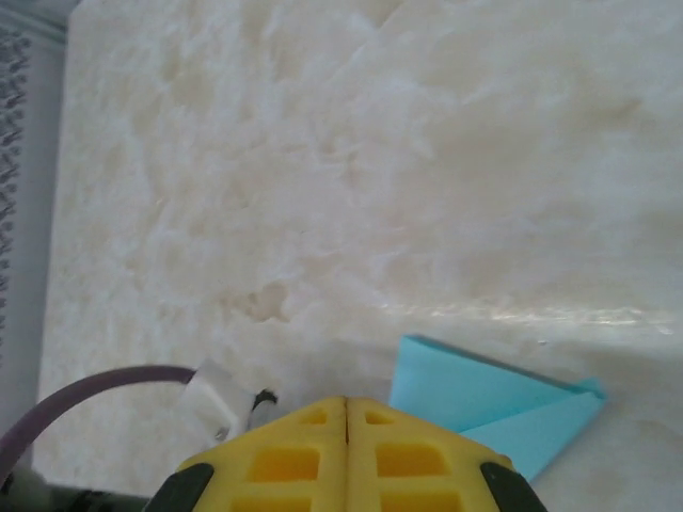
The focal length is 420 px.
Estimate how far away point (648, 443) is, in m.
0.146
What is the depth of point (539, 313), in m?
0.173
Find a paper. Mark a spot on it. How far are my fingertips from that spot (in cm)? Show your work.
Where the fingertips would meet: pixel (344, 419), depth ≈ 9.3 cm
Paper: pixel (525, 415), depth ≈ 17.3 cm
Ahead = object depth − fingertip depth = 17.3 − 9.3 = 8.0 cm
Right of the fingertips ≈ 7.6 cm
Down from the fingertips ≈ 2.9 cm
Straight-line distance = √(ahead² + right² + down²) = √(8.0² + 7.6² + 2.9²) = 11.4 cm
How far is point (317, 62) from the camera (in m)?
0.272
